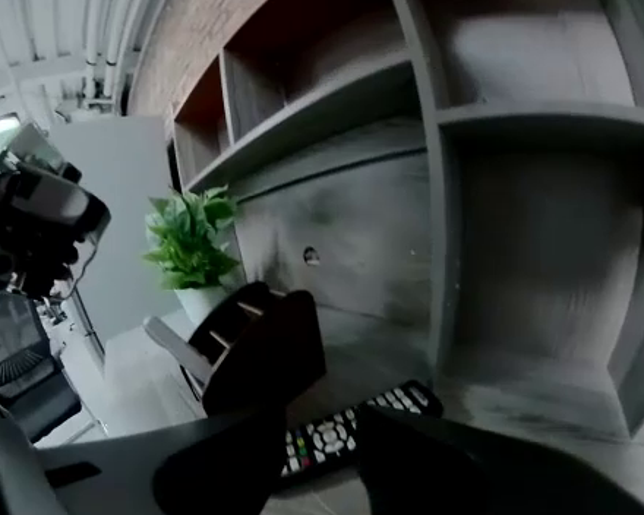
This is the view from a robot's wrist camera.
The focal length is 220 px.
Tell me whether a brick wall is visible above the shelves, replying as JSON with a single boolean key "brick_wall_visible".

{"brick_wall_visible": true}

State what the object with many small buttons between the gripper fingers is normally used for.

Controlling a TV or similar device

please estimate depth for the remote seen at (407, 400)
(Unit: cm) Digits only.

18.1

Say how far the point at (122, 196) is from the remote seen at (407, 400). (Unit: cm) Digits only.

110.5

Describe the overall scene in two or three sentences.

A wrist-mounted or hand-held camera looks past dark gripper fingers at a grey wooden desk with built-in shelving. A remote control, a dark holder with dividers and a leafy plant in a white pot are on the desk. Part of an office chair, some robotic-looking equipment and a white ceiling with exposed pipes are visible to the left.

Which object lies further away from the lens, the point at (451, 120) or the point at (202, 293)?

point at (202, 293)

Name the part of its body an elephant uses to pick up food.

An elephant uses its trunk to pick up food.

